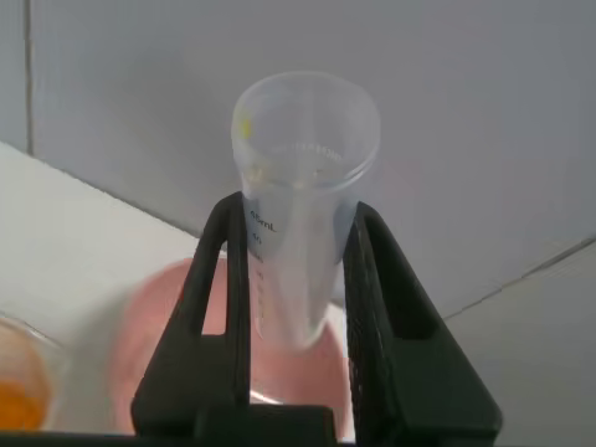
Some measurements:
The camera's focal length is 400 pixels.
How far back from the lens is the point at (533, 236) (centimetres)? 30cm
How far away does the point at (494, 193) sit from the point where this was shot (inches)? 11in
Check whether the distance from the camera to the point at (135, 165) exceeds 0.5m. no
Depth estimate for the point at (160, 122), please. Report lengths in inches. 11in
